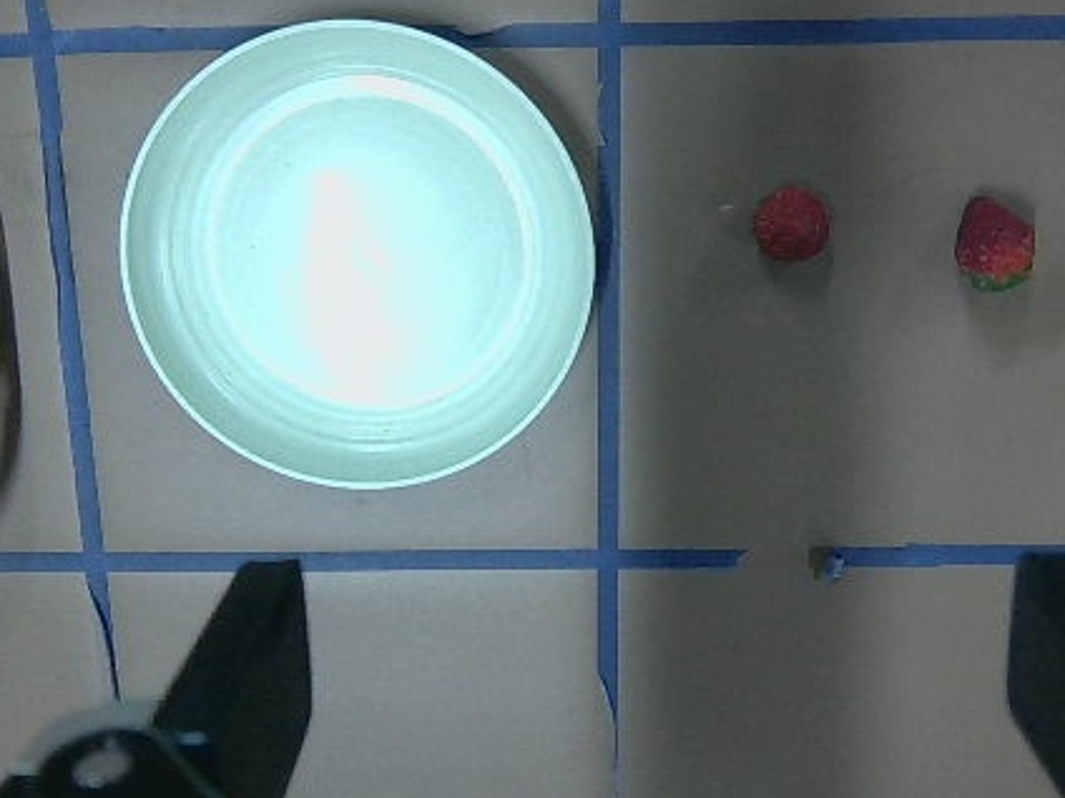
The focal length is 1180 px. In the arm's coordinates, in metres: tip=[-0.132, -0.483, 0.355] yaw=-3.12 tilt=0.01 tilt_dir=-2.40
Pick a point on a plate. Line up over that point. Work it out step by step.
Plate: pixel (360, 259)
Spot straight below the gripper: (611, 233)
Gap right in the picture ≈ -0.106 m
Gap up in the picture ≈ -0.008 m
Picture right, in the arm's axes = (cos(yaw), sin(yaw)) = (cos(-3.12), sin(-3.12)) = (-1.000, -0.022)
Picture up, in the arm's axes = (-sin(yaw), cos(yaw)) = (0.022, -1.000)
Move = gap right × picture right + gap up × picture up = -0.106 × (-1.000, -0.022) + (-0.008) × (0.022, -1.000) = (0.106, 0.010) m
Target = tip + move = (-0.132, -0.483) + (0.106, 0.010) = (-0.026, -0.473) m
Distance to move = √(0.106² + 0.010²) = 0.106 m
Already lined up (within 0.02 m)? 0.106 ≥ 0.02, so no
